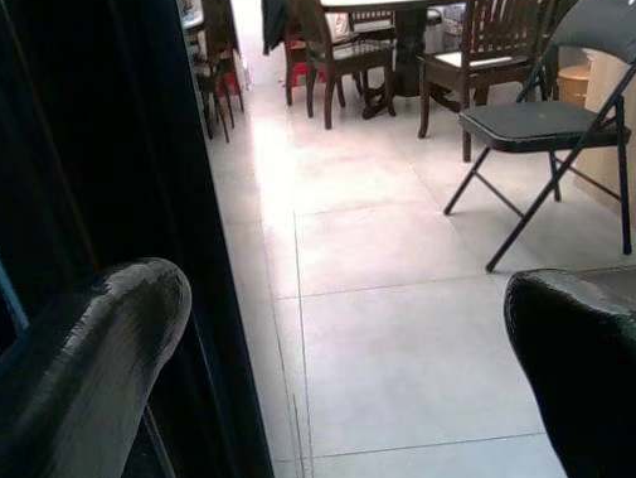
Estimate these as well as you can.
Which one is less deep in the scene, the point at x=328, y=460 or the point at x=163, y=353?
[1] the point at x=163, y=353
[2] the point at x=328, y=460
Answer: 1
How far is the point at x=42, y=363 from where the picture was taken?
[1] 6.1 cm
[2] 9.5 cm
[3] 14.9 cm
Answer: 1
What distance is the point at x=180, y=59 from the camera at?
[1] 17.6 cm
[2] 29.9 cm
Answer: 1
I'd like the distance from the camera to the point at x=314, y=438.
[1] 417.9 cm
[2] 105.3 cm
[3] 209.7 cm
Answer: 2
Which is nearer to the camera, would you say: the point at x=171, y=342 or the point at x=602, y=457?
[1] the point at x=171, y=342
[2] the point at x=602, y=457
Answer: 2
Let me check the distance from the point at x=42, y=363 to the point at x=171, y=342.
[1] 4.0 cm
[2] 14.3 cm
[3] 9.4 cm
[4] 6.2 cm
Answer: 1
Distance of the point at x=602, y=457 relative to the point at x=328, y=460?
[1] 221.8 cm
[2] 101.4 cm
[3] 46.3 cm
Answer: 2
